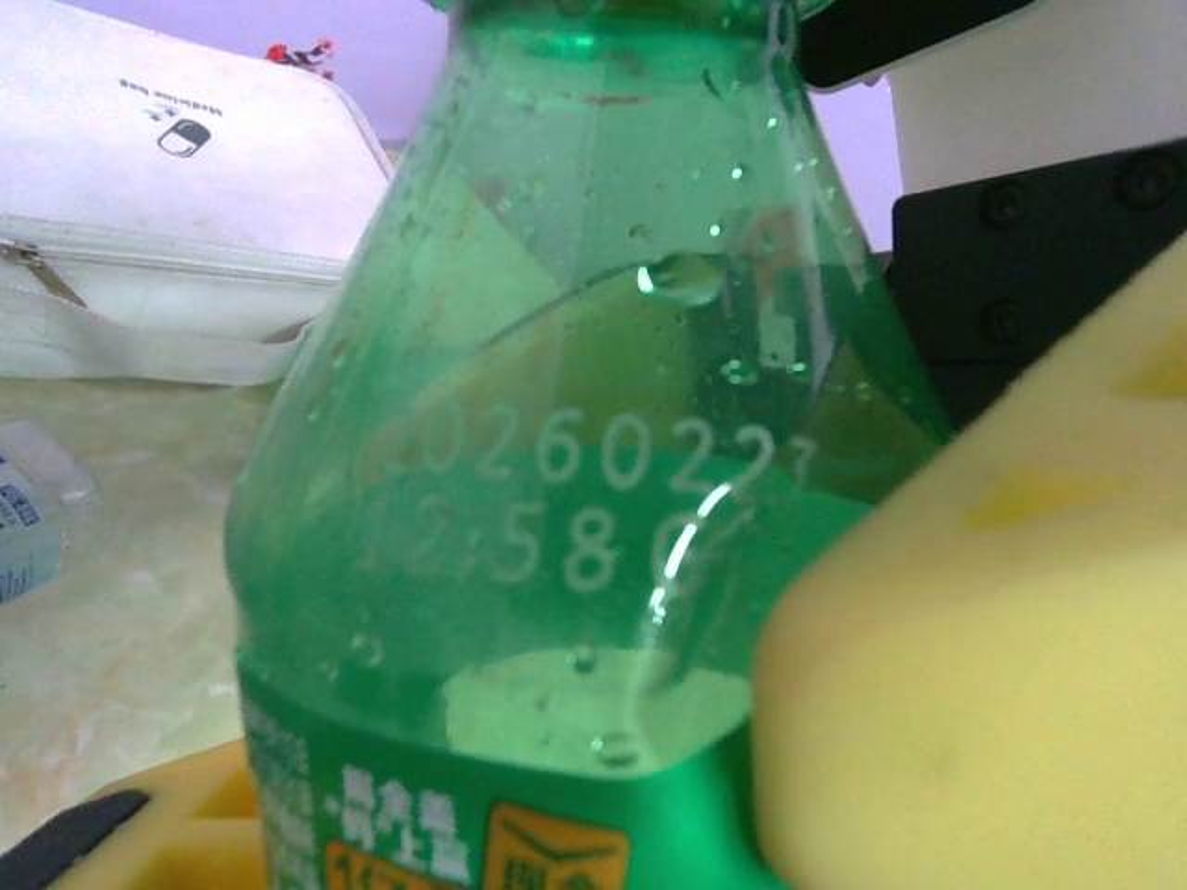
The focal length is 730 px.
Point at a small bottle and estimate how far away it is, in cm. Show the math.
Position in the image: (47, 483)
Opposite edges: (47, 432), (47, 581)
Size in pixels = 581 − 432 = 149 px
Physical size ≈ 6.0 cm
Depth = focal length × physical size ÷ size in pixels = 730 × 6.0 ÷ 149 = 29.4 cm
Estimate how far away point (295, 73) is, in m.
0.502
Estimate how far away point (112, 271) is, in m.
0.326
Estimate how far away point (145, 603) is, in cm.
31.4
